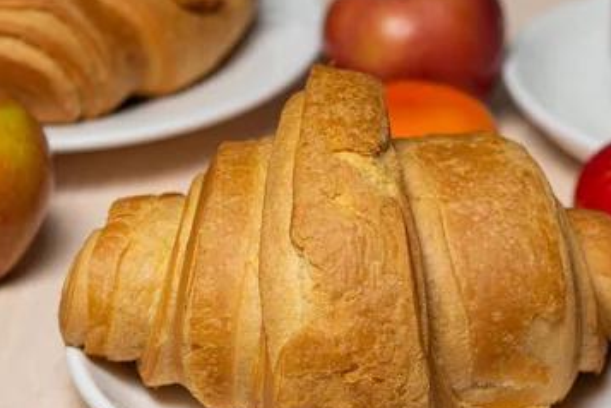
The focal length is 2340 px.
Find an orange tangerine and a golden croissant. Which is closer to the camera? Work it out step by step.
Orange tangerine: pixel (433, 108), depth ~ 77.6 cm
Golden croissant: pixel (356, 283), depth ~ 60.3 cm
Comparison: 60.3 < 77.6
Answer: golden croissant
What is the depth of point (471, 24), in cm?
83.6
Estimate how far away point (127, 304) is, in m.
0.64
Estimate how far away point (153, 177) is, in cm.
80.9
